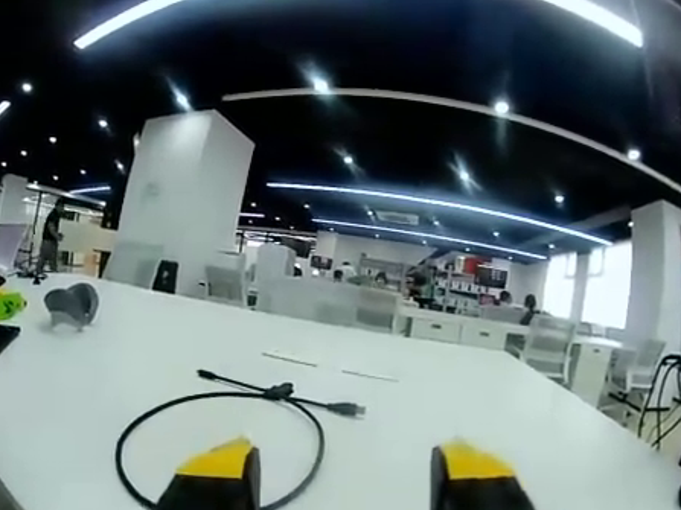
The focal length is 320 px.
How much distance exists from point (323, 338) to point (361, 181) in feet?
16.237

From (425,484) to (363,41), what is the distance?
3.051m

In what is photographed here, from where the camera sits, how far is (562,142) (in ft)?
10.019

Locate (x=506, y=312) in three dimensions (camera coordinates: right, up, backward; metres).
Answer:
(2.368, -0.770, -4.084)

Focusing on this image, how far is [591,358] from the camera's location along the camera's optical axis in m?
2.172

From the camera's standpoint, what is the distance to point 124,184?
3.218m

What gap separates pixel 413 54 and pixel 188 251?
2900 millimetres

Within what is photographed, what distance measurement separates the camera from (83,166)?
185.42 inches

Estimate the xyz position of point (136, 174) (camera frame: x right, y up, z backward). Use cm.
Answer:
(-233.7, 100.7, -309.4)

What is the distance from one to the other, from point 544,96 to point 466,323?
2.353 metres

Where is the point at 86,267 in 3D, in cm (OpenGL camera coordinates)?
(-673.3, -7.7, -655.7)

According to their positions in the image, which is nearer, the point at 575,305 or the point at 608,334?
the point at 608,334

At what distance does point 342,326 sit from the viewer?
1301 millimetres

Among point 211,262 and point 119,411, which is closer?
point 119,411

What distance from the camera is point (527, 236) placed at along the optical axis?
5.702 meters

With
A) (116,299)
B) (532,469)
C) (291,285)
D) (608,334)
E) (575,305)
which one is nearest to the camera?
(532,469)

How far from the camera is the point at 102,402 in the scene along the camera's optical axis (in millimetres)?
282

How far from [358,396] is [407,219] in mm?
5496

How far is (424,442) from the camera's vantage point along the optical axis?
34.9 centimetres

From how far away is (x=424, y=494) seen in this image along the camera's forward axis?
233 mm

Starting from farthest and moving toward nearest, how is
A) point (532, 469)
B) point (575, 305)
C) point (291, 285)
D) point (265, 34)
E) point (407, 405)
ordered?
point (575, 305), point (265, 34), point (291, 285), point (407, 405), point (532, 469)

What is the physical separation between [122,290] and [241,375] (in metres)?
1.169

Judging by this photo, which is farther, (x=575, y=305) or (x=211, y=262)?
(x=575, y=305)
